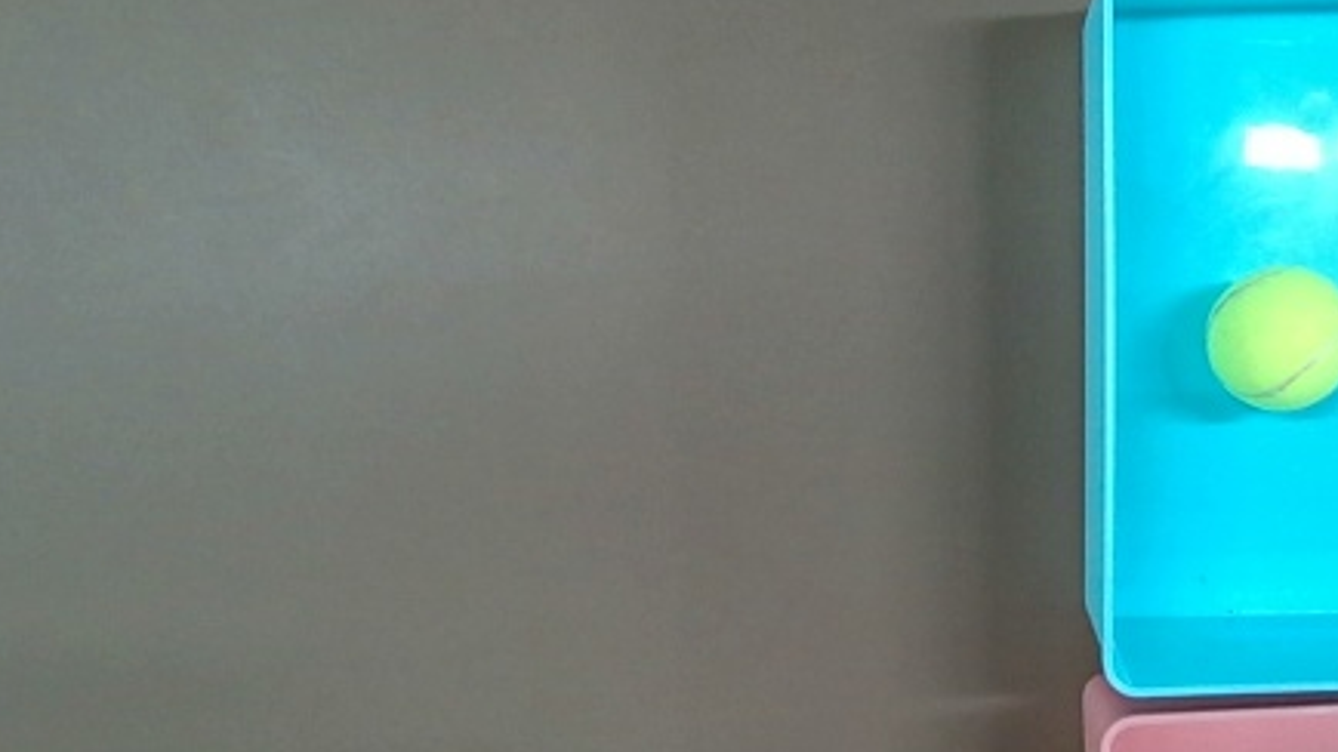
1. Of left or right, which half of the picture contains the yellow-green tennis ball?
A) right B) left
A)
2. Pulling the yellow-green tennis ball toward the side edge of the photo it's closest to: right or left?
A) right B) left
A)
